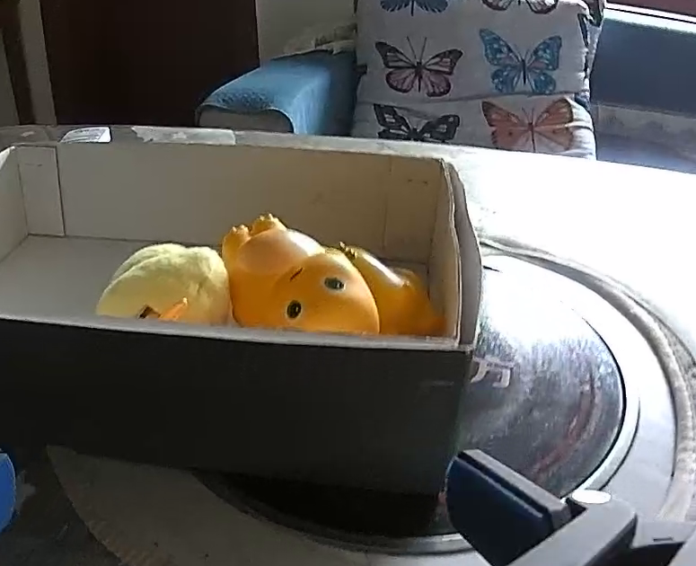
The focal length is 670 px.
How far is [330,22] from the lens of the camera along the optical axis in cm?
196.3

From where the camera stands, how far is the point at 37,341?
22.4cm

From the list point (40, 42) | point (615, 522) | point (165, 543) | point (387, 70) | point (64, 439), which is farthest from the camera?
point (40, 42)

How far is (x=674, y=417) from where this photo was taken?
291 mm

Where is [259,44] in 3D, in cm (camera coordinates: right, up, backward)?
(-26.6, 77.0, -205.7)

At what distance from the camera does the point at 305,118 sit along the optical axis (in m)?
1.395

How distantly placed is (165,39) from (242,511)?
236.6 cm

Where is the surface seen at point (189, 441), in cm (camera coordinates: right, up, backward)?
(-5.9, -6.1, -24.5)

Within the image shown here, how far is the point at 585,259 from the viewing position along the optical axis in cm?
42.7

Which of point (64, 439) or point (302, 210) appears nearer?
point (64, 439)

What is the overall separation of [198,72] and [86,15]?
53.1 cm

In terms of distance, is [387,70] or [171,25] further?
[171,25]

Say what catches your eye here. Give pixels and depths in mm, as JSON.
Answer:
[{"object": "plush", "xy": [172, 283], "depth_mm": 264}, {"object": "box", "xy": [159, 382], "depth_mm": 229}, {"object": "orange toy", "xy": [312, 287], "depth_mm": 250}, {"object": "round black hotplate", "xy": [572, 391], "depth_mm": 310}]

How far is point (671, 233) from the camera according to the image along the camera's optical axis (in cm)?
46.9

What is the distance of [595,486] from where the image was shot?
254 mm

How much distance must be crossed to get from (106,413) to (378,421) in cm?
10.3

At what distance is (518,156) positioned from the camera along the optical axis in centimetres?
60.0

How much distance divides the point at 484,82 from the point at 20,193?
1362 mm
